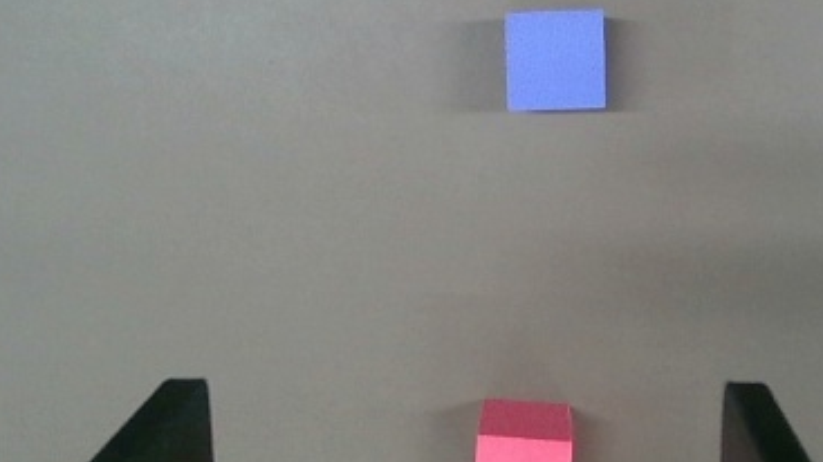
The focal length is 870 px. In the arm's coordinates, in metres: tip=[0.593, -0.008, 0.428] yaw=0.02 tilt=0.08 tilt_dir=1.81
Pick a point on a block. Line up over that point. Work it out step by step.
Block: at (525, 436)
Going straight down, the gripper lands at: (519, 191)
Gap right in the picture ≈ 0.003 m
Gap up in the picture ≈ -0.152 m
Picture right, in the arm's axes = (cos(yaw), sin(yaw)) = (cos(0.02), sin(0.02)) = (1.000, 0.020)
Picture up, in the arm's axes = (-sin(yaw), cos(yaw)) = (-0.020, 1.000)
Move = gap right · picture right + gap up · picture up = 0.003 · (1.000, 0.020) + (-0.152) · (-0.020, 1.000) = (0.006, -0.152) m
Goal = tip + move = (0.593, -0.008) + (0.006, -0.152) = (0.599, -0.160) m
Distance to move = √(0.006² + (-0.152)²) = 0.152 m
Already lined up (within 0.02 m)? 0.152 ≥ 0.02, so no
